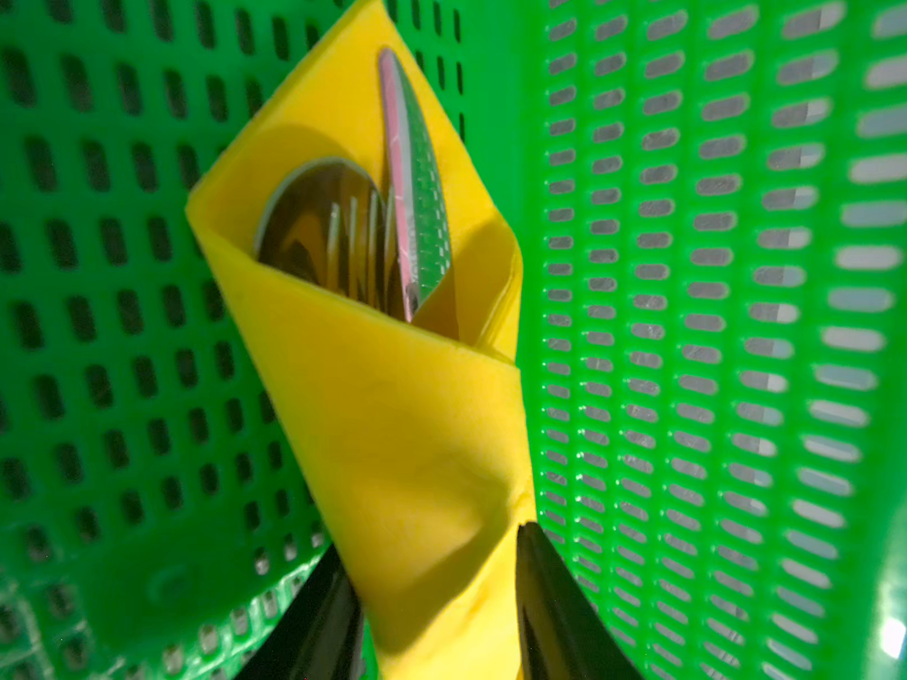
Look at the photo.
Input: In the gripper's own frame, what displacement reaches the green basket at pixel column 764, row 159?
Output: 0.080 m right / 0.081 m up / 0.036 m forward
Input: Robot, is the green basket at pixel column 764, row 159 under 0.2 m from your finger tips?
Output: yep
